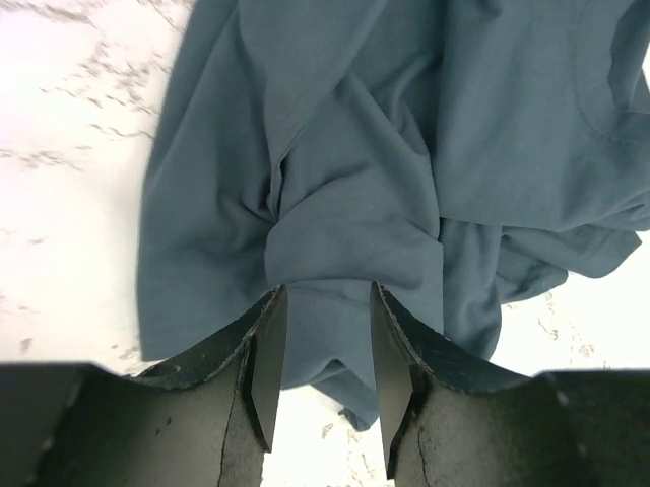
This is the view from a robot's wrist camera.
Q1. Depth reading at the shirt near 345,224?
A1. 9.1 in.

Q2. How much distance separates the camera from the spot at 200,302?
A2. 11.1 in.

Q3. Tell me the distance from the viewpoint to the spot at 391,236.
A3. 9.2 in.

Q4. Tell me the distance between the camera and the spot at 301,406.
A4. 11.9 in.

